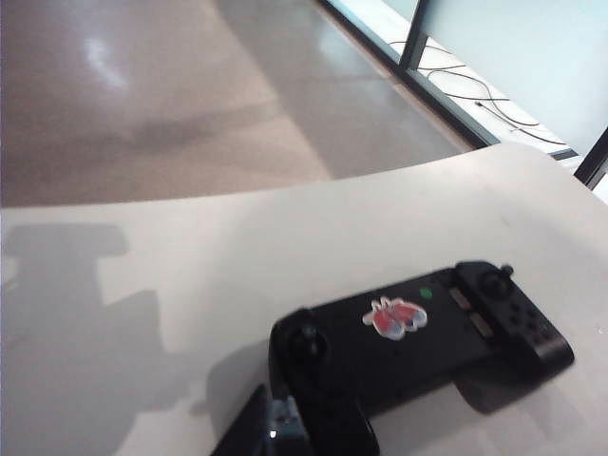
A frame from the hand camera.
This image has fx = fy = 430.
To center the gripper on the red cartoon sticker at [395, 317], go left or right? right
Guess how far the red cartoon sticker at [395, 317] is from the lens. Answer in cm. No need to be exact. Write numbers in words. thirty-two centimetres
